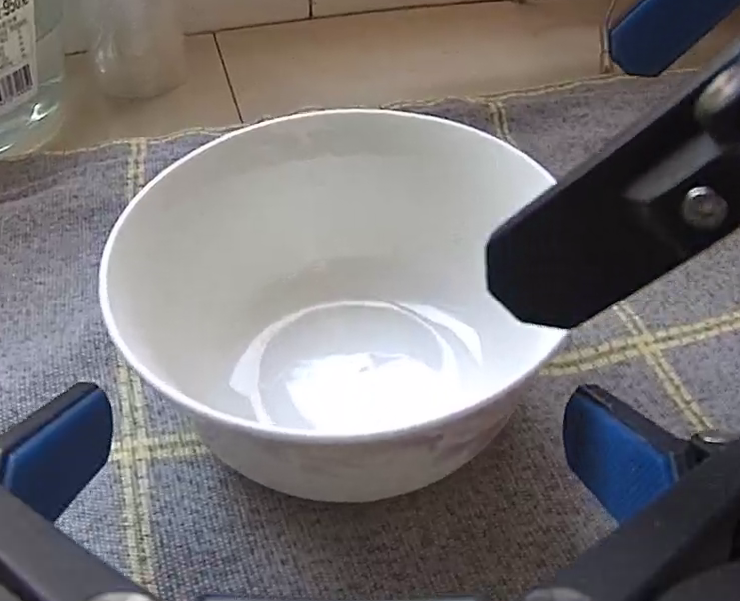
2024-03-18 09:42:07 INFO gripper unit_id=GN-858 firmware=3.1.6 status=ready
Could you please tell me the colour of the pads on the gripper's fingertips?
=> Blue with black edges
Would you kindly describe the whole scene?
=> An empty, glossy white bowl sits on a grey-blue cloth with a yellowish line pattern. Black and blue gripper parts reach in from the sides, and clear containers stand on a tiled surface in the background.
Now determine: the white bowl at pixel (337, 303) or the spot at (712, 464), which is farther from the camera? Answer in a sentence.
=> The white bowl at pixel (337, 303), it's more distant.
Is the spot at (207, 530) at less than 80 millimeters from the camera?
=> No.
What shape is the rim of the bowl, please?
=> The rim of the bowl is round.
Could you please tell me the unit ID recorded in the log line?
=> The unit ID recorded in the log line is GN-858.
